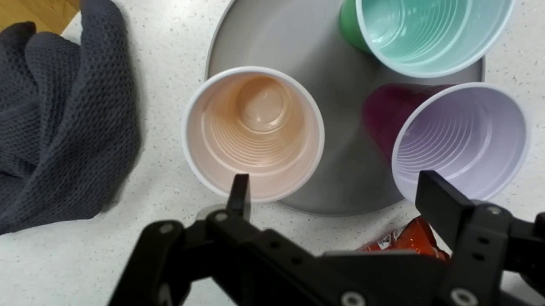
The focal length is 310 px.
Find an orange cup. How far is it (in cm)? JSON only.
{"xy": [255, 135], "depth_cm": 29.8}
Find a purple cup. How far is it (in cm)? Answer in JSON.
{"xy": [460, 132], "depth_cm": 25.2}
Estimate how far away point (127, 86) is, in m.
0.281
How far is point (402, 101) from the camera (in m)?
0.226
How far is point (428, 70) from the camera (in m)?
0.193
